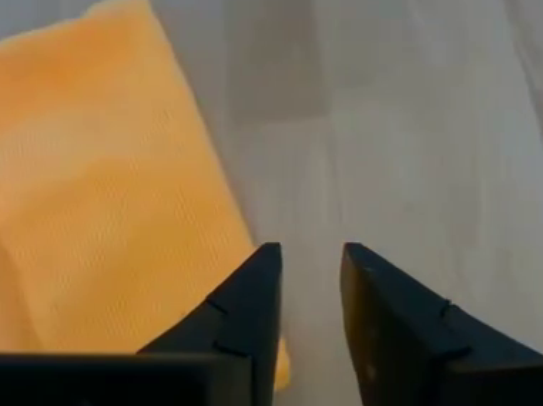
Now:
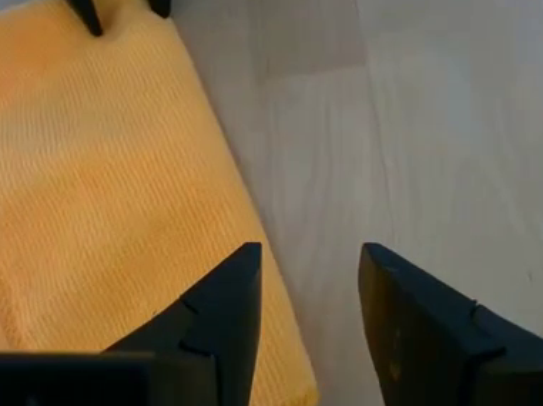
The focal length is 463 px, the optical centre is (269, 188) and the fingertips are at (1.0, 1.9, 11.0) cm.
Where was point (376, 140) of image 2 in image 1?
[333, 176]
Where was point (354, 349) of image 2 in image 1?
[327, 339]
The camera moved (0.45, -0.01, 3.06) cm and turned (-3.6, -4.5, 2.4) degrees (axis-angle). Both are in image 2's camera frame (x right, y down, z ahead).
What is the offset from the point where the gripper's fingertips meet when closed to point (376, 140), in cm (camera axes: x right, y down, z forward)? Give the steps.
In image 1: (333, 176)
Lens distortion: small
With the camera's turn undone = (333, 176) rotated by (3.6, 4.5, -2.4) degrees = (370, 143)
Disparity in x = 370 - 376 = -6 px, too small to triangulate
Depth by eye ~ 17.6 cm
Right of the camera = (x - centre x) * depth / focal length = (376 - 269) * 17.6 / 463 = 4.1 cm
Down from the camera = (y - centre y) * depth / focal length = (140 - 188) * 17.6 / 463 = -1.8 cm
From the fingertips = (right, down, depth) - fingertips = (4.1, -1.8, 17.6) - (1.0, 1.9, 11.0) = (3.1, -3.7, 6.6) cm
Between the fingers? no
